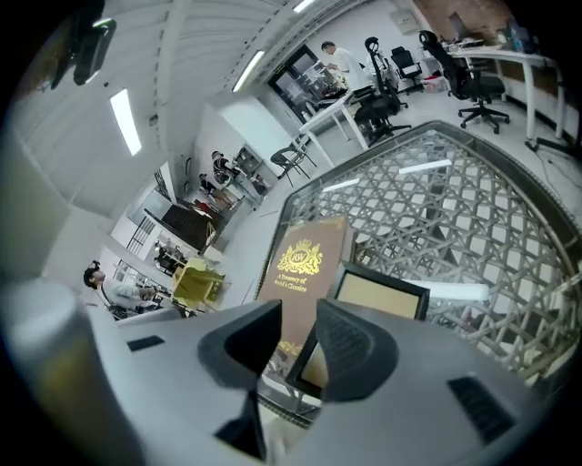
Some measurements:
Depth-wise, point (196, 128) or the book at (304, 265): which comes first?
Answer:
book at (304, 265)
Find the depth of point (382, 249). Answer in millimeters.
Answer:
198
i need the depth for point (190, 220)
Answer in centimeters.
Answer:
435.6
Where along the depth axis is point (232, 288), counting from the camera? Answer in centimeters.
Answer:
184.9
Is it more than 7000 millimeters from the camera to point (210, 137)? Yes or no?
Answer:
no
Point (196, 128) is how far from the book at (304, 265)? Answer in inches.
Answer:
186.1
